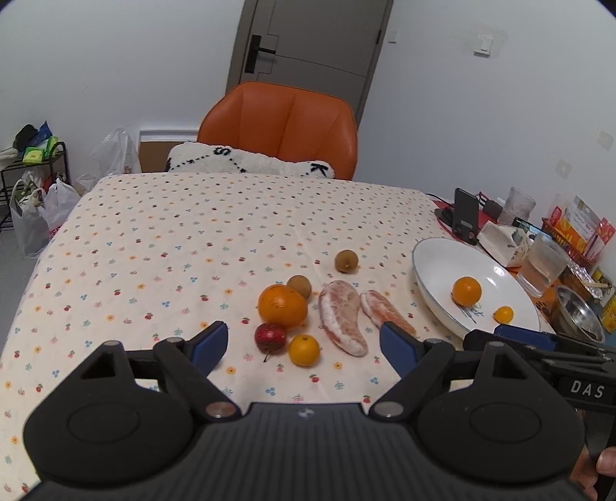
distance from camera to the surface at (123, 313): 218mm.
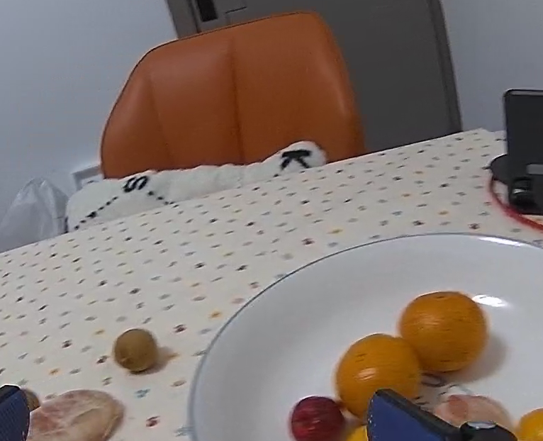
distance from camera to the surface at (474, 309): 233mm.
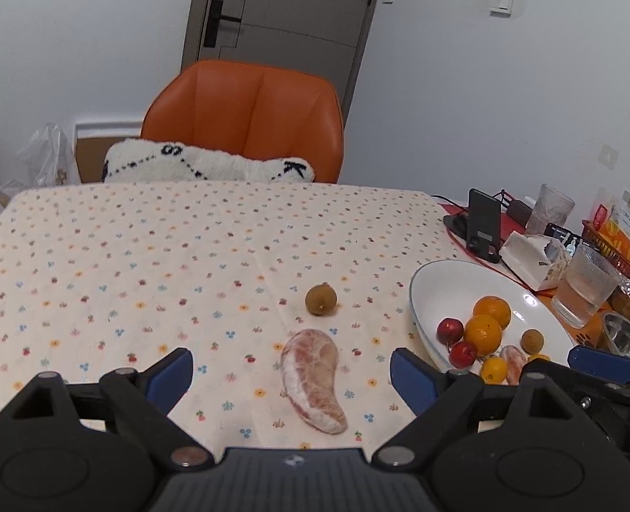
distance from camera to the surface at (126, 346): 232mm.
